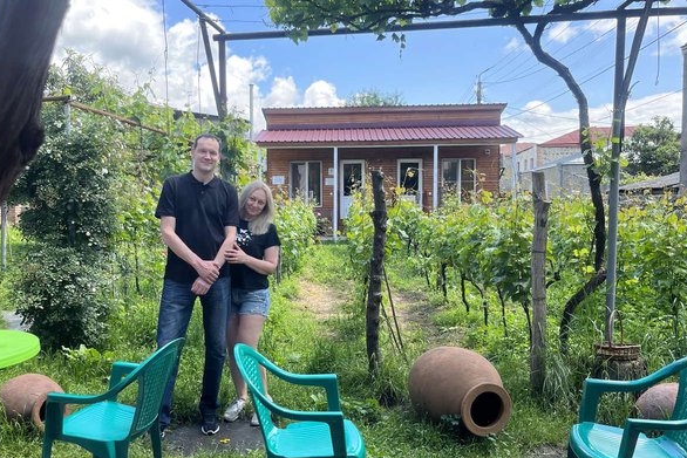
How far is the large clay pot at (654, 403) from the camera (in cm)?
330.3
